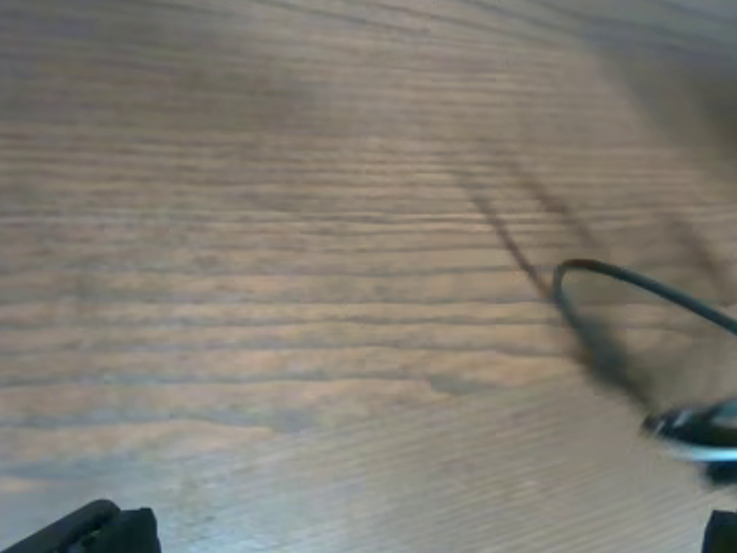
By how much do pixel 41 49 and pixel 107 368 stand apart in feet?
0.43

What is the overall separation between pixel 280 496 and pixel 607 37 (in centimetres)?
33.4

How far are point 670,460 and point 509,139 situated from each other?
0.21 metres

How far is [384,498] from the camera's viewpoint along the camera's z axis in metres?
0.31

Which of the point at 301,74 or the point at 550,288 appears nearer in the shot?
the point at 301,74

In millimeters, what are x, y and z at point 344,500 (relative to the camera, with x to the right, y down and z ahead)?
(-11, 102, 300)

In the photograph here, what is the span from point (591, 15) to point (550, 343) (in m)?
0.21

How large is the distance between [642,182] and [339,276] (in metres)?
0.21

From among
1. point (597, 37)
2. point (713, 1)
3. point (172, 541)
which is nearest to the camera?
point (172, 541)

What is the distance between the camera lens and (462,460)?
32.6cm

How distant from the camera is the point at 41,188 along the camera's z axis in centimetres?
27.4

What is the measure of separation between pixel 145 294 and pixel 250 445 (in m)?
0.08

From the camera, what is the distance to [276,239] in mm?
307

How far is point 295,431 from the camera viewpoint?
0.971 feet

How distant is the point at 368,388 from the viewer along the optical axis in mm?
312

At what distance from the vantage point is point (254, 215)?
1.001ft

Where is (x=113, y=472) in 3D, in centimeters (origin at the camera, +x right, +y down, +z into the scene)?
(-9.9, 7.7, 26.6)

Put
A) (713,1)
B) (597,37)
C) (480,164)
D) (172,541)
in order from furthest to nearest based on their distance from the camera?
(713,1)
(597,37)
(480,164)
(172,541)

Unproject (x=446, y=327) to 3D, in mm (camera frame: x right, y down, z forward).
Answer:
(40, 26, 334)

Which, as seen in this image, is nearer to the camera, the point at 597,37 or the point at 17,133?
the point at 17,133

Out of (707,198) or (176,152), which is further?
(707,198)

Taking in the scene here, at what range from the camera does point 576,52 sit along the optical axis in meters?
0.40

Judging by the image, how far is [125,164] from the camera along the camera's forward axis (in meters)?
0.29
